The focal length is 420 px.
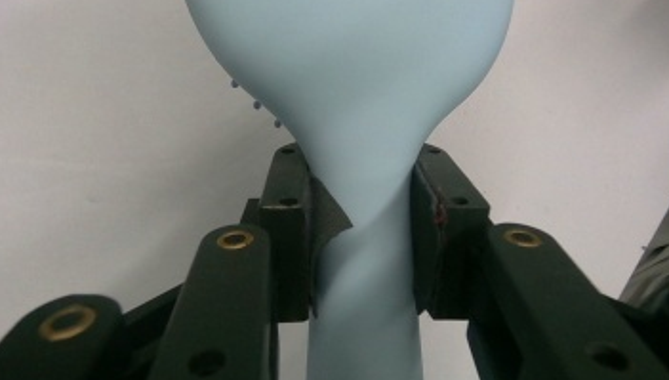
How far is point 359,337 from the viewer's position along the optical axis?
0.275 ft

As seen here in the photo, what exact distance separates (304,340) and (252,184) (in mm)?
59

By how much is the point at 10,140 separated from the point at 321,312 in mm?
129

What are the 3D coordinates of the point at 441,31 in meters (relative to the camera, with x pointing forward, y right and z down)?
(0.079, 0.020, -0.030)

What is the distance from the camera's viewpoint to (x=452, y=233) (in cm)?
7.4

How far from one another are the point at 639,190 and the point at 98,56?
0.805 feet

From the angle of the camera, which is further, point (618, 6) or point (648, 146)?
point (618, 6)

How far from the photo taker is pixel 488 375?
6.9cm

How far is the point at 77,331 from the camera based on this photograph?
0.052 m

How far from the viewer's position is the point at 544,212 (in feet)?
0.589

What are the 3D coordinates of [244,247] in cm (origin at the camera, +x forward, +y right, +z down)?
(6.9, -1.5, 1.0)

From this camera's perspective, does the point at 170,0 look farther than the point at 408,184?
Yes

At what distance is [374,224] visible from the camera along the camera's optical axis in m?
0.085

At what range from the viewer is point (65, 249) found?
5.24 inches

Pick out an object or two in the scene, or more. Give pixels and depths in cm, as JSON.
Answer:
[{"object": "hairbrush", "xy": [361, 232], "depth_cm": 8.4}]

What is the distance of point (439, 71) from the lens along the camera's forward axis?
82 mm

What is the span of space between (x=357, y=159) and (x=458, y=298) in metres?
0.033

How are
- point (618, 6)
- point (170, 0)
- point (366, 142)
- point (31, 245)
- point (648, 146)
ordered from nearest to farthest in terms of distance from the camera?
point (366, 142)
point (31, 245)
point (170, 0)
point (648, 146)
point (618, 6)
